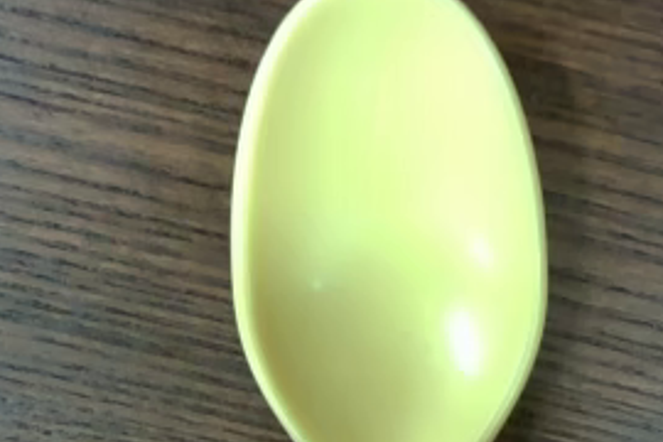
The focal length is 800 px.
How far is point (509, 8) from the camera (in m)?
0.084
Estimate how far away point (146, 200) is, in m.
0.091
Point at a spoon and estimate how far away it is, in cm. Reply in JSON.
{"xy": [389, 197], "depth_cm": 8.3}
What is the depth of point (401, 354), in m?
0.087
